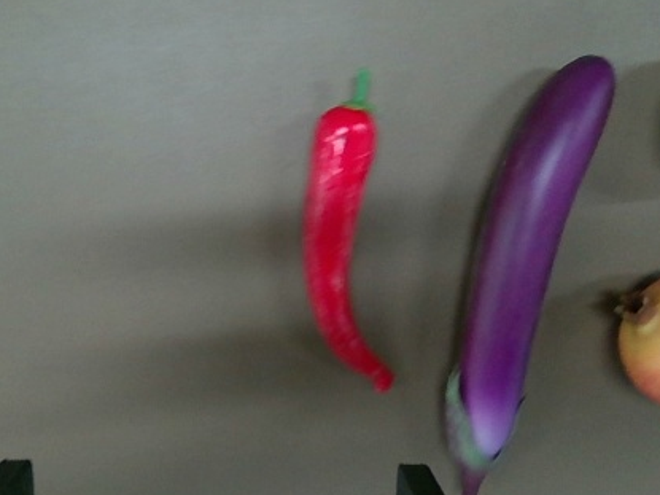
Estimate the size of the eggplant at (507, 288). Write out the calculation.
Actual size ~ 22.1 cm
Opposite edges: (456, 460), (577, 59)
Size in pixels = sqrt((577 - 456)**2 + (460 - 59)**2) = 419 px
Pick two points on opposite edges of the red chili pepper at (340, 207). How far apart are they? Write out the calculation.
Actual size ~ 14.2 cm
Opposite edges: (334, 107), (351, 368)
Size in pixels = sqrt((351 - 334)**2 + (368 - 107)**2) = 262 px
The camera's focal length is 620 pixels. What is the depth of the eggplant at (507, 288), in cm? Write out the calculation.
Depth = focal length * actual size / size in pixels = 620 * 22.1 / 419 = 32.7 cm
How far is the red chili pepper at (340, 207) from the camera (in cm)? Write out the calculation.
Depth = focal length * actual size / size in pixels = 620 * 14.2 / 262 = 33.6 cm
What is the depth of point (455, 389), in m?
0.335
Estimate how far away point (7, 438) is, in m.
0.353
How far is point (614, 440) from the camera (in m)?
0.366
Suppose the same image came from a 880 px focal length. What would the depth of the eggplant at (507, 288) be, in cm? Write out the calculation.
Depth = focal length * actual size / size in pixels = 880 * 22.1 / 419 = 46.4 cm
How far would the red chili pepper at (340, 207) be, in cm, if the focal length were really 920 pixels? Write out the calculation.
Depth = focal length * actual size / size in pixels = 920 * 14.2 / 262 = 49.9 cm
